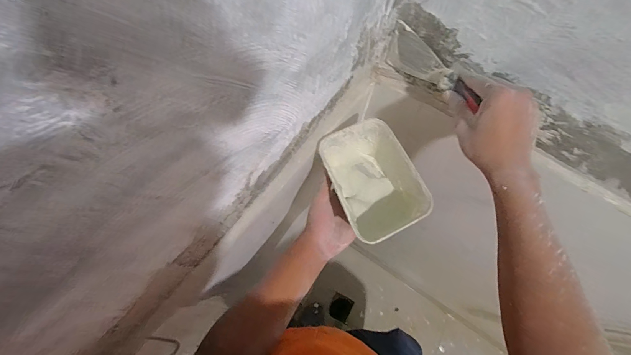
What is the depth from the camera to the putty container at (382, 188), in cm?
47.5
